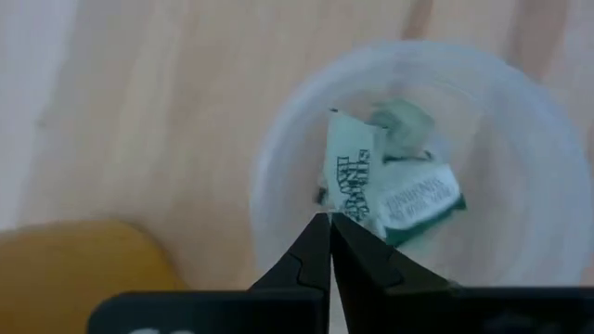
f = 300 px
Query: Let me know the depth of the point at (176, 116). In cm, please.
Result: Roughly 16.7 centimetres from the viewpoint.
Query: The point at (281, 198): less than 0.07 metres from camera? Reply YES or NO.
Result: NO
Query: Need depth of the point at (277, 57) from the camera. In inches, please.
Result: 6.3 inches, roughly.
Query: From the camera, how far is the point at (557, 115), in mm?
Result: Somewhere near 139 millimetres.
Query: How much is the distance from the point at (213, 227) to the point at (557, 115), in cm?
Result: About 17.8 centimetres apart.
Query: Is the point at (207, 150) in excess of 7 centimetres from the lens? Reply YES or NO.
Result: YES
